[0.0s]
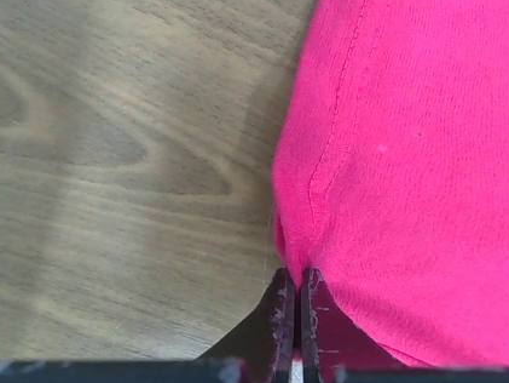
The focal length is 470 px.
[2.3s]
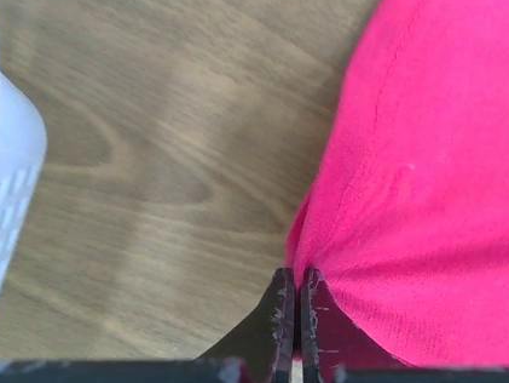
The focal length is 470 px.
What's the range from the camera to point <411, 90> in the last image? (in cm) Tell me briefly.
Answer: Depth: 14.1cm.
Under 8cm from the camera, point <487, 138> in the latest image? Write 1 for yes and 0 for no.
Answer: 0
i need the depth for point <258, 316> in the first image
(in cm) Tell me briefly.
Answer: About 10.1cm.
